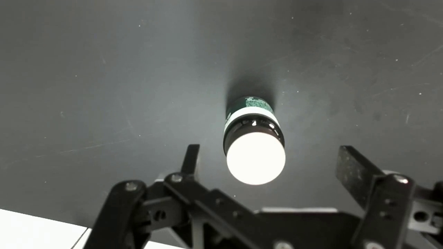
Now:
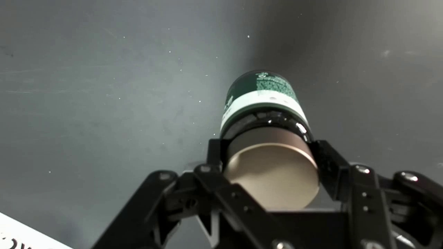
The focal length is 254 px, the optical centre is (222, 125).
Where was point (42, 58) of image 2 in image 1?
[207, 78]
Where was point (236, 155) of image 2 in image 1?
moved
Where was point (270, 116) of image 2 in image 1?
moved
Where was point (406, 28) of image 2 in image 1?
out of view
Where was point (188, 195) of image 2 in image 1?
on the gripper
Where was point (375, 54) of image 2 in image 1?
out of view
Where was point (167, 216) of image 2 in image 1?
on the gripper
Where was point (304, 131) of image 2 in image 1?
moved
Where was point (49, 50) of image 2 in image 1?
[213, 66]
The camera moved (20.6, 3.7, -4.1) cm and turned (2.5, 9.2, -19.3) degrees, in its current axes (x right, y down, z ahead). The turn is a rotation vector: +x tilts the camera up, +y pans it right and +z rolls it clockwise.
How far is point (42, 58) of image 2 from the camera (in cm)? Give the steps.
Same point in image 1: (207, 78)
Lens distortion: small
With the camera's turn undone = (207, 78) rotated by (-2.5, -9.2, 19.3) degrees = (181, 79)
Parallax in x = 181 - 42 = 139 px
Pixels from centre = 181 - 222 = -41 px
Depth = (focal length * move right - pixels from centre * move ahead) / parallax = (254 * 20.6 - (-41) * (-4.1)) / 139 = (5232.4 - 168.1) / 139 = 5064.3 / 139 = 36.4 cm
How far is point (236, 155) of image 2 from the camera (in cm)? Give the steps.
Same point in image 1: it moved, so can't triangulate
Depth: about 14.0 cm
